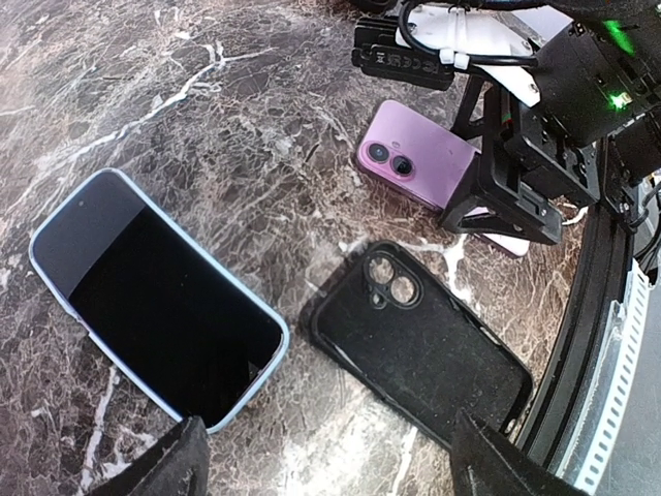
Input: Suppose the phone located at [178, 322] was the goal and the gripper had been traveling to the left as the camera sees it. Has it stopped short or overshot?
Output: stopped short
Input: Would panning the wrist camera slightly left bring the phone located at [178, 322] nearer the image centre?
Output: yes
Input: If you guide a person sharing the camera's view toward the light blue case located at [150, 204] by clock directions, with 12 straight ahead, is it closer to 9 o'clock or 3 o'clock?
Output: 9 o'clock
